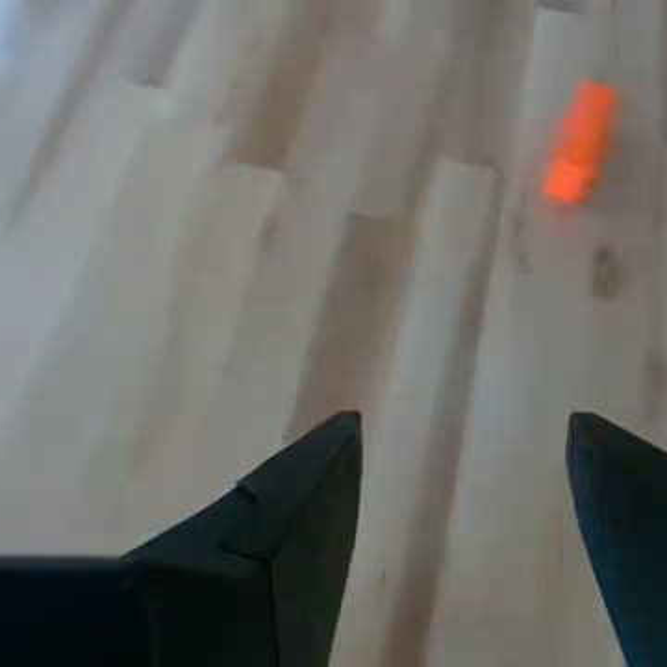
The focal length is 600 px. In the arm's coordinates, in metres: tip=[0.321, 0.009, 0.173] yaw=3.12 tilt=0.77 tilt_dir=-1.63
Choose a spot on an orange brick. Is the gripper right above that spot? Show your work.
Orange brick: at (580, 138)
Spot straight below the gripper: (426, 542)
Gap right in the picture: about 0.085 m
Gap up in the picture: about 0.213 m
Picture right, in the arm's axes = (cos(yaw), sin(yaw)) = (cos(3.12), sin(3.12)) = (-1.000, 0.022)
Picture up, in the arm's axes = (-sin(yaw), cos(yaw)) = (-0.022, -1.000)
Move = gap right * picture right + gap up * picture up = 0.085 * (-1.000, 0.022) + 0.213 * (-0.022, -1.000) = (-0.090, -0.211) m
Goal = tip + move = (0.321, 0.009) + (-0.090, -0.211) = (0.231, -0.202) m
Length of the move = sqrt((-0.090)^2 + (-0.211)^2) = 0.229 m
Lined up (within 0.02 m)? 0.229 >= 0.02, so no
